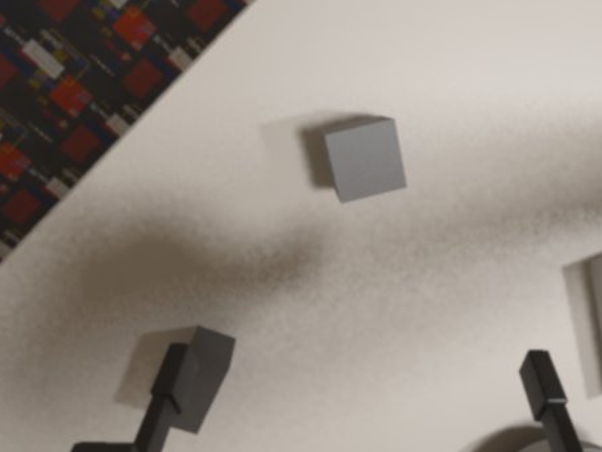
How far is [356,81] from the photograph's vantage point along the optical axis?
0.24 metres

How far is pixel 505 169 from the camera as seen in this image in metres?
0.26

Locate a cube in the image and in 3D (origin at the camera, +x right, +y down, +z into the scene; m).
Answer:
[364,158], at (0.035, -0.036, 0.221)

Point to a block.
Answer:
(207, 377)

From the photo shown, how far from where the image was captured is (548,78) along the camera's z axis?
0.804 ft

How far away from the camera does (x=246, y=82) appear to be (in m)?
0.24

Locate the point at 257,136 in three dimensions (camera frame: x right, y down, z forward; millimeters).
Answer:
(-24, -54, 254)

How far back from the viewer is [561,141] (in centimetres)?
25.7

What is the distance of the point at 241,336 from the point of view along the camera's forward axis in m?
0.29

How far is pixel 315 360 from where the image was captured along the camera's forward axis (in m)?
0.30

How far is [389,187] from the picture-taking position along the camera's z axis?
22.6cm
